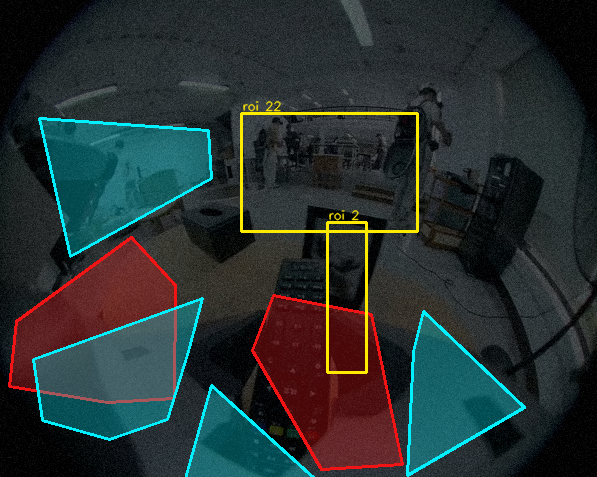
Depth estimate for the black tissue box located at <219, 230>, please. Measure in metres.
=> 0.29
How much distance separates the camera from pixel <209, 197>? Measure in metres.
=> 1.13
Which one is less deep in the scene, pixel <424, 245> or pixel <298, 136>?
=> pixel <424, 245>
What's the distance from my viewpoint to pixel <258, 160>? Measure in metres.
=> 2.95
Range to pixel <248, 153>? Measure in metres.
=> 4.07
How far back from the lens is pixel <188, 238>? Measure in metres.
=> 0.42
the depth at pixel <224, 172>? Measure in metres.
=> 4.54
